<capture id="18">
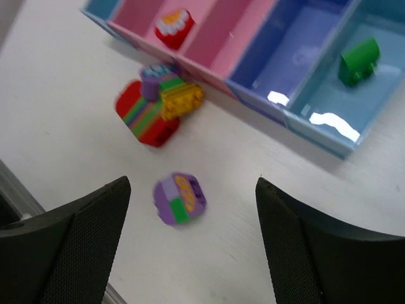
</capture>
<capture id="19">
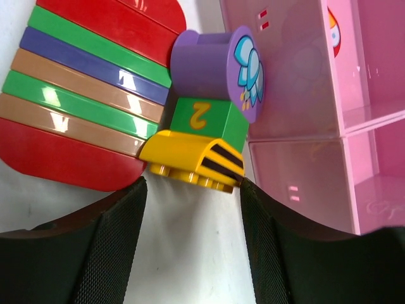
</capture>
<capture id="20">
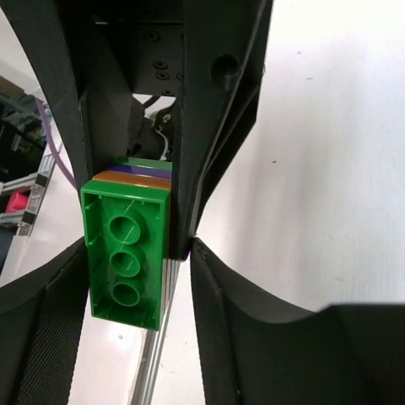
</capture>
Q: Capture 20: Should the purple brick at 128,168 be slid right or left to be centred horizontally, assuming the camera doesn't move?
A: right
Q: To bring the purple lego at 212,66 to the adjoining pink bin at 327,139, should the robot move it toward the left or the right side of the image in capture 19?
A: right
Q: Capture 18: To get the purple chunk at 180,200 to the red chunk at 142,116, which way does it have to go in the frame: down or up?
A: up
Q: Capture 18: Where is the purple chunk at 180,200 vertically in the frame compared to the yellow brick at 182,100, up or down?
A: down
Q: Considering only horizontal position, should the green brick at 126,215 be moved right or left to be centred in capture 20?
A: right
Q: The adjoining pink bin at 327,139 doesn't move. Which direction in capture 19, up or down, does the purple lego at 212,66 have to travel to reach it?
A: down
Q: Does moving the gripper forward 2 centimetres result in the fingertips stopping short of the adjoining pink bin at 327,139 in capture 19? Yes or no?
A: No.
